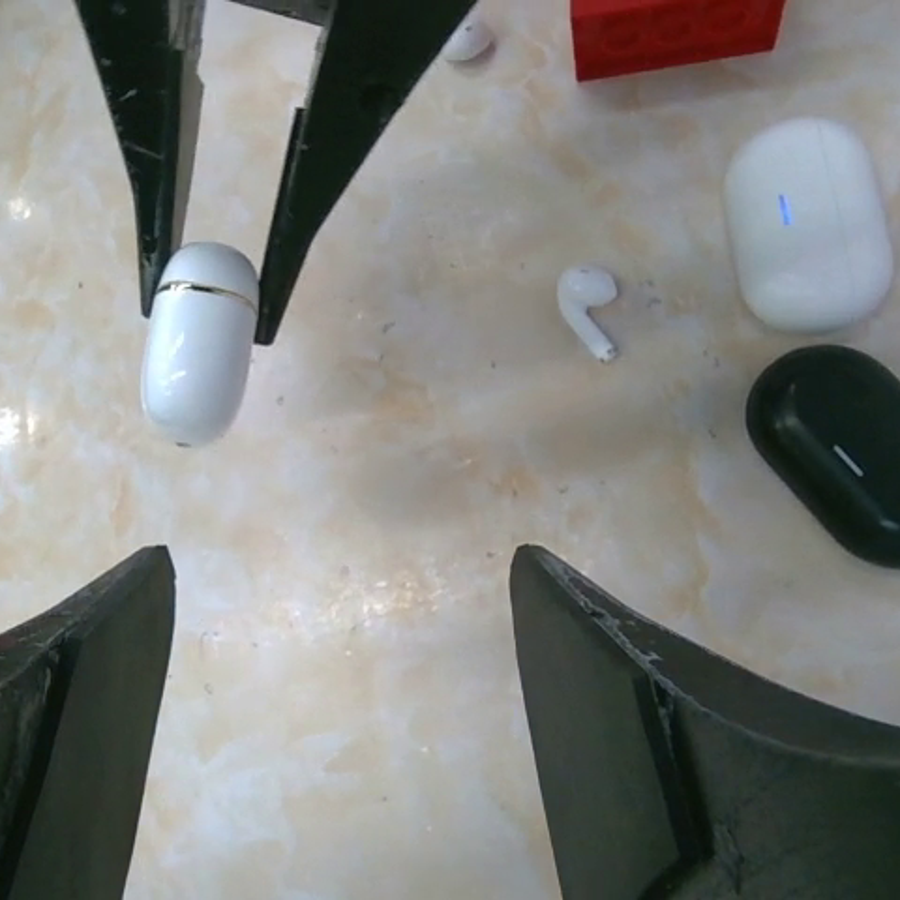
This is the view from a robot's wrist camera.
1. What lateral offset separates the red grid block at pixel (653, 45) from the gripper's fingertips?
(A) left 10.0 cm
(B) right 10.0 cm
B
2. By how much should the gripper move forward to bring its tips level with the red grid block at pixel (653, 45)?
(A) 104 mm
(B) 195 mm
B
